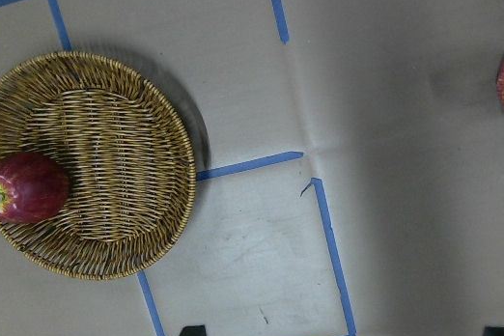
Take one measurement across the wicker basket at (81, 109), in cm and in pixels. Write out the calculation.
True size: about 24.4 cm
Opposite edges: (90, 54), (90, 278)
Apparent size = 278 - 54 = 224 px
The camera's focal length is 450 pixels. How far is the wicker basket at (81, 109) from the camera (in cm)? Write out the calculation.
Distance from the camera = focal length * true size / apparent size = 450 * 24.4 / 224 = 49.0 cm
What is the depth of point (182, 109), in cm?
49.7
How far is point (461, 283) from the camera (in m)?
0.529
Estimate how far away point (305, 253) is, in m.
0.530
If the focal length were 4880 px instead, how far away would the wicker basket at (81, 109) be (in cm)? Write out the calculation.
Distance from the camera = focal length * true size / apparent size = 4880 * 24.4 / 224 = 531.6 cm
